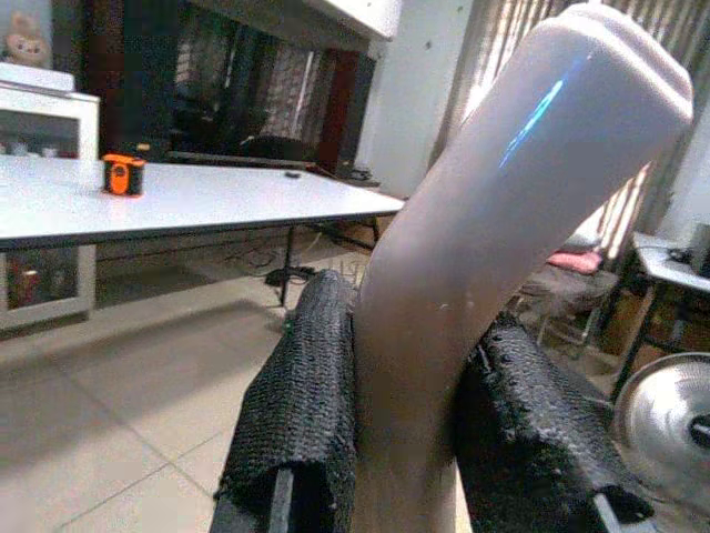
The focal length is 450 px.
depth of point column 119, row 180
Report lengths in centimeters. 89.8 cm.
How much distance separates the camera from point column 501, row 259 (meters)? 0.064 m.
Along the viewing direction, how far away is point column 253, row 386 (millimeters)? 64 mm.
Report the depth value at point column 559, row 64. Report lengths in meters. 0.061 m.
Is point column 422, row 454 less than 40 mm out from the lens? No.
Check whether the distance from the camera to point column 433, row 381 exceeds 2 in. Yes.
